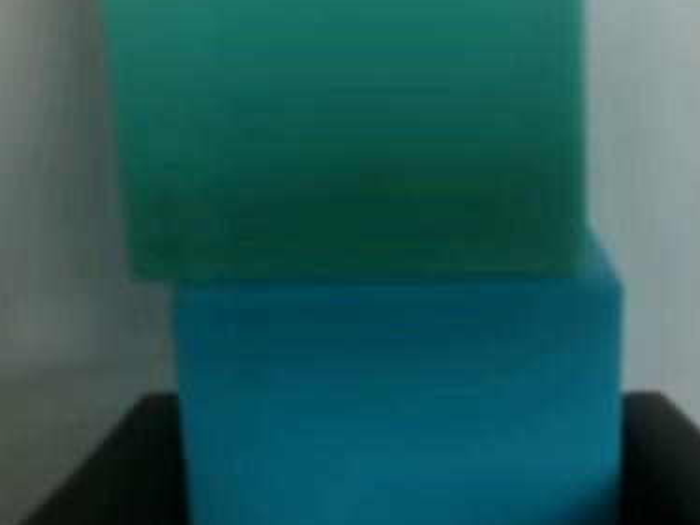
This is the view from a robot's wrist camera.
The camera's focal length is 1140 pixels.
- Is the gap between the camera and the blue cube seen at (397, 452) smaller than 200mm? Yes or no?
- Yes
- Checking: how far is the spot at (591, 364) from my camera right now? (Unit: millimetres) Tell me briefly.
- It's 104mm away.
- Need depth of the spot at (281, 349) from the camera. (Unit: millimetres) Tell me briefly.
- Estimated at 103mm.
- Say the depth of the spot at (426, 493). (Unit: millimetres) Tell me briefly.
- Maybe 107mm.
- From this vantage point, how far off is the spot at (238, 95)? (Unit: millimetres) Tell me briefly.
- The spot at (238, 95) sits about 102mm away.
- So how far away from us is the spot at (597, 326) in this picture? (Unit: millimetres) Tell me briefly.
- It's 104mm away.
